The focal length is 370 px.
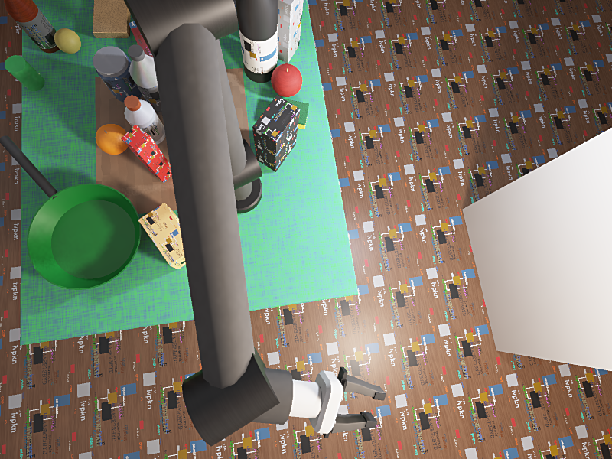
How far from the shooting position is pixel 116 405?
142.9 cm

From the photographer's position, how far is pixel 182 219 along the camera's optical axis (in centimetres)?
40.6

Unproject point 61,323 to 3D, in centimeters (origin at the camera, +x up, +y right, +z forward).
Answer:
(-20.7, -53.9, 81.9)

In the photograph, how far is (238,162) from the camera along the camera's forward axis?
686 mm

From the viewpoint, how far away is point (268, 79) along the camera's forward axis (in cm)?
98.3

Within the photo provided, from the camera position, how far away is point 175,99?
37.5cm

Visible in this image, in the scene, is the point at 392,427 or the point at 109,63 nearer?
the point at 109,63

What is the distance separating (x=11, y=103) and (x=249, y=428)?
174.0 centimetres

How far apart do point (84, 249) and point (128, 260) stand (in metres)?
0.117

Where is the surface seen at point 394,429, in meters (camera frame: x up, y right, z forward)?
(-0.804, 0.355, 1.492)

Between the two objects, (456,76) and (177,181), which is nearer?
(177,181)

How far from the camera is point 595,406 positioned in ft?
5.173

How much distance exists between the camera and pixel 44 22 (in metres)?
0.888

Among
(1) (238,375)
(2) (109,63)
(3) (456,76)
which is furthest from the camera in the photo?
(3) (456,76)

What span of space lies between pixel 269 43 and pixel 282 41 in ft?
0.308

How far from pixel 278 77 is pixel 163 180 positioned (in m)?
0.377

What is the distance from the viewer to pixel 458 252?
1.674m
